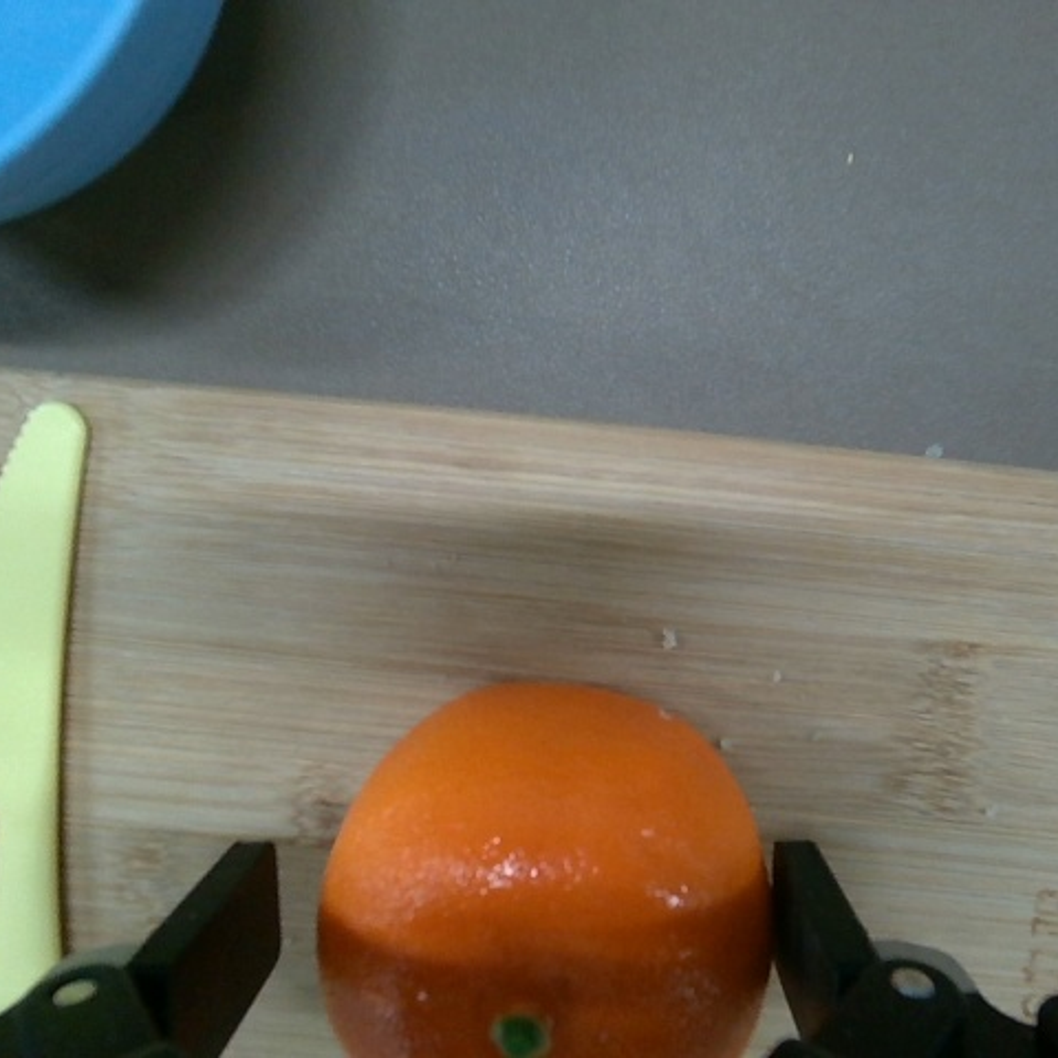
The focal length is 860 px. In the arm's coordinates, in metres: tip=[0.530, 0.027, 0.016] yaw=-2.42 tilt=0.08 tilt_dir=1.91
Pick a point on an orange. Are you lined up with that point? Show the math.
Orange: at (547, 873)
Spot straight below the gripper: (526, 861)
Gap right in the picture: about 0.007 m
Gap up in the picture: about 0.022 m
Picture right, in the arm's axes = (cos(yaw), sin(yaw)) = (cos(-2.42), sin(-2.42)) = (-0.751, -0.661)
Picture up, in the arm's axes = (-sin(yaw), cos(yaw)) = (0.661, -0.751)
Move = gap right * picture right + gap up * picture up = 0.007 * (-0.751, -0.661) + 0.022 * (0.661, -0.751) = (0.009, -0.021) m
Target = tip + move = (0.530, 0.027) + (0.009, -0.021) = (0.539, 0.006) m
Length of the move = sqrt(0.009^2 + (-0.021)^2) = 0.023 m
Lined up (within 0.02 m)? 0.023 >= 0.02, so no
